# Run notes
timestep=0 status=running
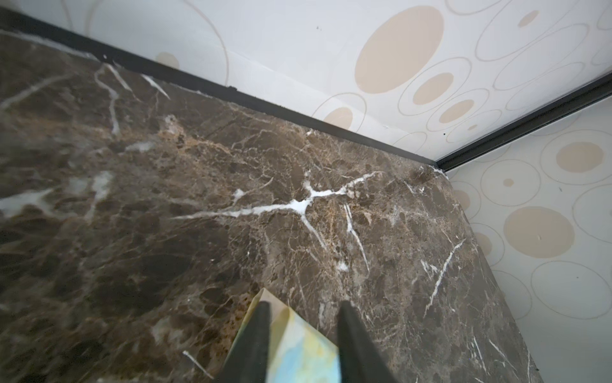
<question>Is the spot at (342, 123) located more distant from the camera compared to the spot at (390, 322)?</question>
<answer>yes</answer>
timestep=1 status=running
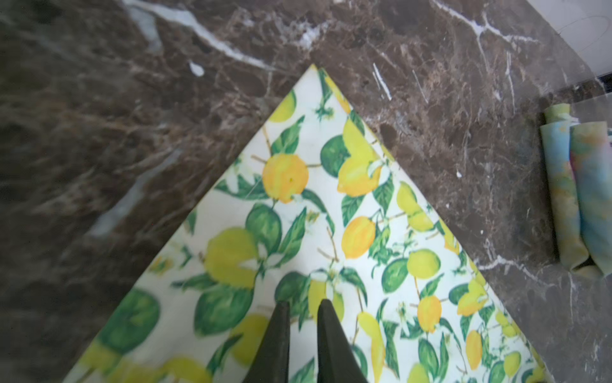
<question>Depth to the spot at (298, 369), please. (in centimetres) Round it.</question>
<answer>11 cm</answer>
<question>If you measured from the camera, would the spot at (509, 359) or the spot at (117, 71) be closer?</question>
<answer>the spot at (117, 71)</answer>
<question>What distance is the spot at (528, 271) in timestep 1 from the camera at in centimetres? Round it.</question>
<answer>23 cm</answer>
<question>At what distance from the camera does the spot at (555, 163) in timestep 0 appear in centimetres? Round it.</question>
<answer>45 cm</answer>
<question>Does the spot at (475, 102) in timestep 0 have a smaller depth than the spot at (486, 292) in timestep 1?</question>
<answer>no</answer>
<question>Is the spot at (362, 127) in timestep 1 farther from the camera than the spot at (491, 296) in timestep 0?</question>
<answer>no</answer>
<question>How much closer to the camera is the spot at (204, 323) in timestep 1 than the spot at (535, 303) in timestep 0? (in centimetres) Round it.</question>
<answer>37 cm</answer>
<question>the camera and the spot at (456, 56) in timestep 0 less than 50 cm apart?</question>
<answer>yes</answer>
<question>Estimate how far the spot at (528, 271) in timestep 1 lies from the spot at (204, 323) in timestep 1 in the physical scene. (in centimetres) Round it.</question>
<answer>32 cm</answer>
